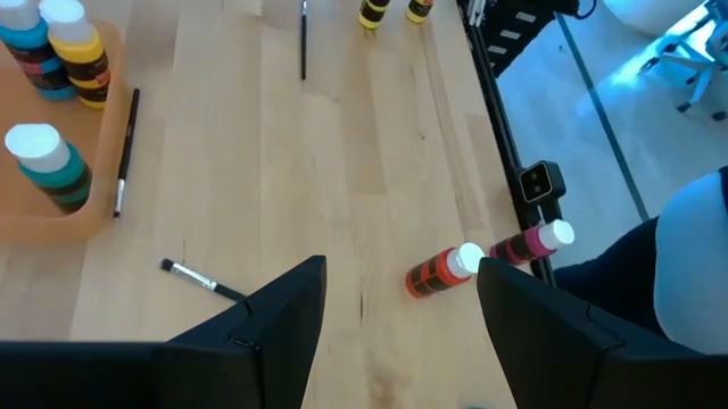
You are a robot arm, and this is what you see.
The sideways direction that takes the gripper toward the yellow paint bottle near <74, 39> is left.
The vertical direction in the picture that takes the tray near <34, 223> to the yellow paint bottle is up.
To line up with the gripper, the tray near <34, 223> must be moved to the right in this image.
